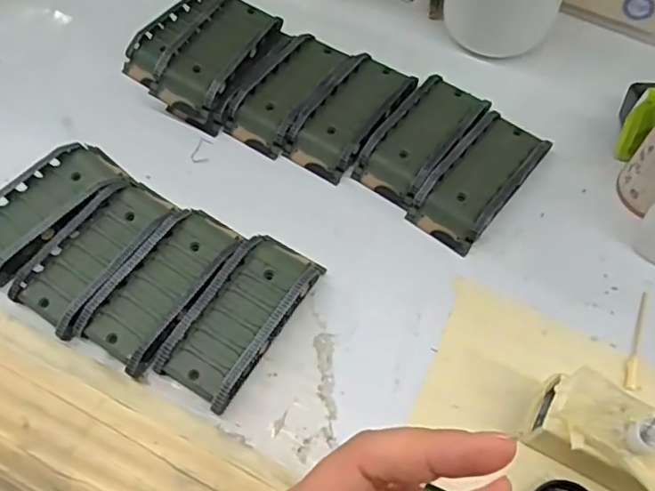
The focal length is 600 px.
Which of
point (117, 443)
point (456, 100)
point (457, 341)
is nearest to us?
point (117, 443)

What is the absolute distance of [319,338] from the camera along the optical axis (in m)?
0.324

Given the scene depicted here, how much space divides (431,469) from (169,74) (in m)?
0.303

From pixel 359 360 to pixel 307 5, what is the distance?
11.39 inches

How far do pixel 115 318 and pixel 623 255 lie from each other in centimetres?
29.0

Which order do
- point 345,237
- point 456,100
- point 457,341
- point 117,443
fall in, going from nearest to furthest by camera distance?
point 117,443, point 457,341, point 345,237, point 456,100

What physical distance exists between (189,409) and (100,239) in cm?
11.2

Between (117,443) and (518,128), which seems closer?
(117,443)

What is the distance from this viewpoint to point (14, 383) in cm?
30.6

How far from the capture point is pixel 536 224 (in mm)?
360

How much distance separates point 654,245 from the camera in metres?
0.339

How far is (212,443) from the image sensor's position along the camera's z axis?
0.293 metres

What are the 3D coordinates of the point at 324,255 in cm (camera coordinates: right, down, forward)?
(-0.2, 0.6, 34.9)

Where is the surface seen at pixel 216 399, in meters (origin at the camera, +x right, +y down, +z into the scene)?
(-0.055, 0.076, 0.295)

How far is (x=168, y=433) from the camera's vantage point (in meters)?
0.293

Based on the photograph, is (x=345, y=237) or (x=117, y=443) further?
(x=345, y=237)

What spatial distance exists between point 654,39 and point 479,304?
252 millimetres

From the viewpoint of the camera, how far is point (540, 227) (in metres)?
0.360

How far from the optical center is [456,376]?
0.313 metres

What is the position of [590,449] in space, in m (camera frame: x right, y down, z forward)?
(0.116, 0.090, 0.263)

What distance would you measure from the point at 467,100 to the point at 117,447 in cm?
29.3

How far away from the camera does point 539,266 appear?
1.140 feet
